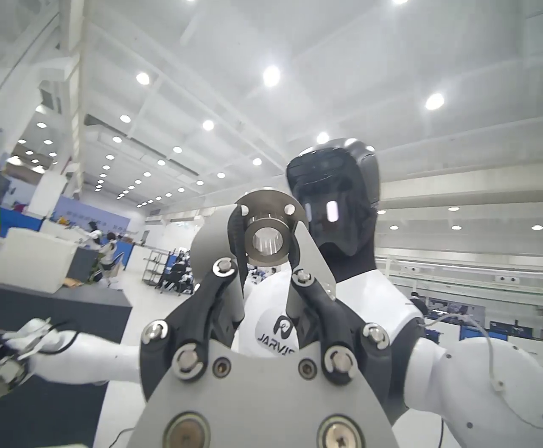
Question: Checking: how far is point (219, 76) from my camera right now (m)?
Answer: 3.62 m

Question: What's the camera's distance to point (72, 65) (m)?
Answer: 3.72 m

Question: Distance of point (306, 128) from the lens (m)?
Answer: 4.22 m

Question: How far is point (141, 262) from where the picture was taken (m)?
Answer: 6.17 m

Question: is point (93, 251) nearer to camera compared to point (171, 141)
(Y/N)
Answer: Y

